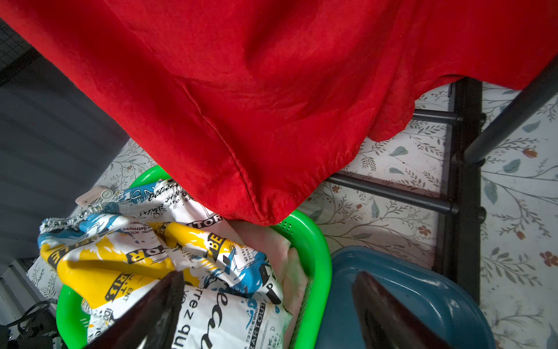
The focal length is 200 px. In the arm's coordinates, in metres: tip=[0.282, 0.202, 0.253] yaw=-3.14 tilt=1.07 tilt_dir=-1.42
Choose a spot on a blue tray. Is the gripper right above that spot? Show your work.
Blue tray: pixel (429, 293)
Where the gripper would land: (307, 298)
Gap right in the picture ≈ 0.143 m
Gap up in the picture ≈ 0.007 m
Picture right, in the arm's axes = (cos(yaw), sin(yaw)) = (cos(-3.14), sin(-3.14)) = (-1.000, -0.002)
Picture up, in the arm's axes = (-sin(yaw), cos(yaw)) = (0.002, -1.000)
Move = gap right × picture right + gap up × picture up = 0.143 × (-1.000, -0.002) + 0.007 × (0.002, -1.000) = (-0.143, -0.007) m
Goal = tip + move = (0.282, 0.202) + (-0.143, -0.007) = (0.139, 0.195) m
Distance to move = √((-0.143)² + (-0.007)²) = 0.143 m
Lined up (within 0.02 m)? 0.143 ≥ 0.02, so no
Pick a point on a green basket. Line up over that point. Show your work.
Green basket: pixel (297, 228)
Where the gripper would land: (307, 298)
Gap right in the picture ≈ -0.007 m
Gap up in the picture ≈ 0.076 m
Picture right, in the arm's axes = (cos(yaw), sin(yaw)) = (cos(-3.14), sin(-3.14)) = (-1.000, -0.002)
Picture up, in the arm's axes = (-sin(yaw), cos(yaw)) = (0.002, -1.000)
Move = gap right × picture right + gap up × picture up = -0.007 × (-1.000, -0.002) + 0.076 × (0.002, -1.000) = (0.007, -0.076) m
Goal = tip + move = (0.282, 0.202) + (0.007, -0.076) = (0.289, 0.126) m
Distance to move = √(0.007² + (-0.076)²) = 0.076 m
Lined up to begin with (within 0.02 m)? 0.076 ≥ 0.02, so no
